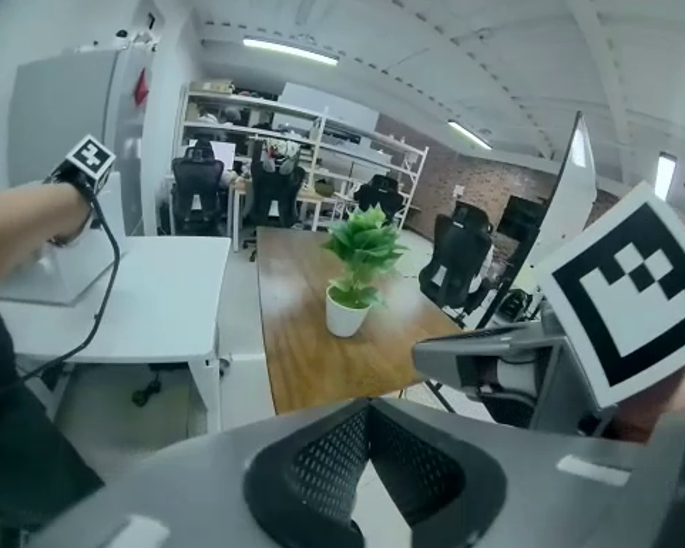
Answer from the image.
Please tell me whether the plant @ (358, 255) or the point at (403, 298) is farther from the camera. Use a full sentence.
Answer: Given the plant @ (358, 255) and the point at (403, 298), the farther one from the lens is the point at (403, 298).
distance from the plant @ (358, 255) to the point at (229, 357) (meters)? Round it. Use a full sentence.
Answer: From the plant @ (358, 255) to the point at (229, 357) it is 1.09 m.
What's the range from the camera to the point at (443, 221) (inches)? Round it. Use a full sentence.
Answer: Along the camera's viewing axis, the point at (443, 221) is 60 in out.
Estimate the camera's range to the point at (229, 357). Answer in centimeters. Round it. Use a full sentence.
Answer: Relative to the camera, the point at (229, 357) sits at a depth of 111 cm.
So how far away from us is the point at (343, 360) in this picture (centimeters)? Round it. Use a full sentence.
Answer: From where the picture was taken, the point at (343, 360) is about 44 cm away.
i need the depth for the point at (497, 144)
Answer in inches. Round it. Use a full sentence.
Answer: The estimated depth of the point at (497, 144) from the camera is 144 in.
